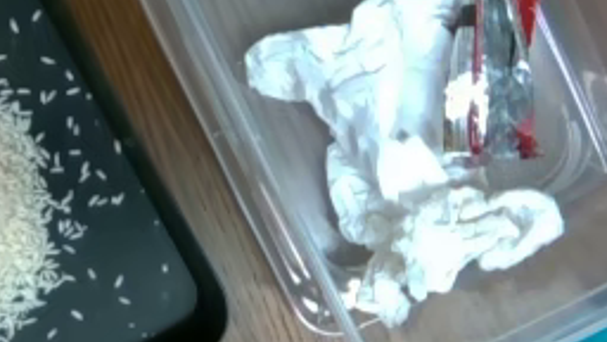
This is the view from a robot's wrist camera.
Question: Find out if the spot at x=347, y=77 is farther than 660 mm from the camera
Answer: no

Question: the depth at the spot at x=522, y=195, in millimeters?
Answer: 353 mm

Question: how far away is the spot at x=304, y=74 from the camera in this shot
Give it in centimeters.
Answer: 36.2 cm

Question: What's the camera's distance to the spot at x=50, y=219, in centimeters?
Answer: 36.4 cm

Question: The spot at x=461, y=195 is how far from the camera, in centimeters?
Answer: 35.5 cm

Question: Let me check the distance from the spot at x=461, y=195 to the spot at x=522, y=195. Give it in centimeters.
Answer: 2.5 cm

